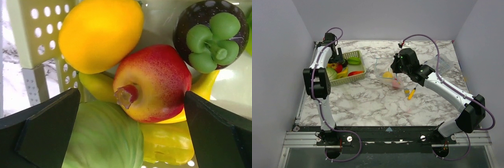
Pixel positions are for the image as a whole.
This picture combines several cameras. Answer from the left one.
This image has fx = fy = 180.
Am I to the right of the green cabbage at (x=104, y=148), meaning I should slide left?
yes
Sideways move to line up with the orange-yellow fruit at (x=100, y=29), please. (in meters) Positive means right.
-0.025
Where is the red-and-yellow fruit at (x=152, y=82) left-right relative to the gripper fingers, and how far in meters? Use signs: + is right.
+0.018
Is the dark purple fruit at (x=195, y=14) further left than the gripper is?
no
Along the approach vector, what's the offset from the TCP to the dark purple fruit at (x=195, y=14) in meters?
0.049
